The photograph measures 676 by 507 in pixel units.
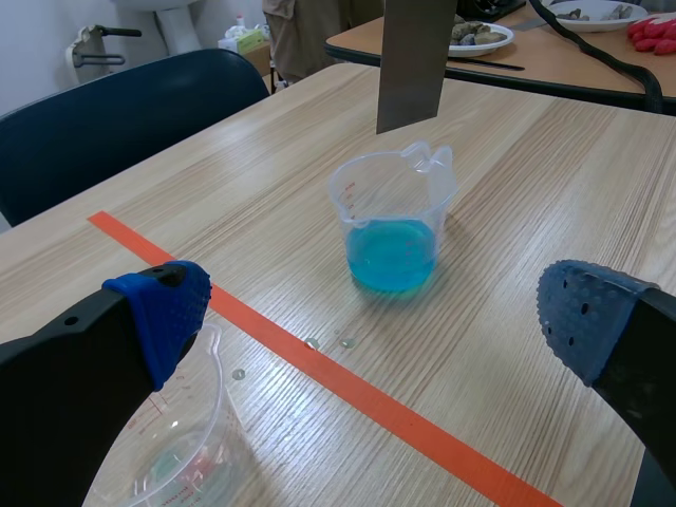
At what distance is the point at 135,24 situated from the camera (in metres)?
2.076

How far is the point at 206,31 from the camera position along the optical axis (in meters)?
2.215

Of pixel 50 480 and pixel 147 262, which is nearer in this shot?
pixel 50 480

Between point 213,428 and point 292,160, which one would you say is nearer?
point 213,428

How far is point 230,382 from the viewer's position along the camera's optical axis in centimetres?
29.7

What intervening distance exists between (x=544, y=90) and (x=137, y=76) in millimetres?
611

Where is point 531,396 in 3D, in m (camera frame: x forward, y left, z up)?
(0.267, -0.124, -0.087)

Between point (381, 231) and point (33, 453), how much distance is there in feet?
0.841

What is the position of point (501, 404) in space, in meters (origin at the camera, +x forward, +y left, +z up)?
(0.265, -0.103, -0.091)

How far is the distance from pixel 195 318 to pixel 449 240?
0.316 meters

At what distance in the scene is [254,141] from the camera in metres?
0.576

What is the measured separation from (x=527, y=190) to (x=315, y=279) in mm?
244

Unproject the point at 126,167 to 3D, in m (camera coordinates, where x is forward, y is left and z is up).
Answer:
(0.609, 0.317, 0.140)

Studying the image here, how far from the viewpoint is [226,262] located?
0.394 m

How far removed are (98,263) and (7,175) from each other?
23.0cm

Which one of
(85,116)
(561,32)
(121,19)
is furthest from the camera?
(121,19)

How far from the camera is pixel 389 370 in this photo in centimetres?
29.2

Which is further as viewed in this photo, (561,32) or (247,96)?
(561,32)

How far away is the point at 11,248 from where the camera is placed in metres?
0.443

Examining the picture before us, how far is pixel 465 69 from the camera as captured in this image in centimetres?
68.8

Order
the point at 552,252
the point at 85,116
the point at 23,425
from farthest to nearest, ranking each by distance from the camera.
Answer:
the point at 85,116
the point at 552,252
the point at 23,425

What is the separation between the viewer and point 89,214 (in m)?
0.477

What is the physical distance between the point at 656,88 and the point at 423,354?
530 millimetres
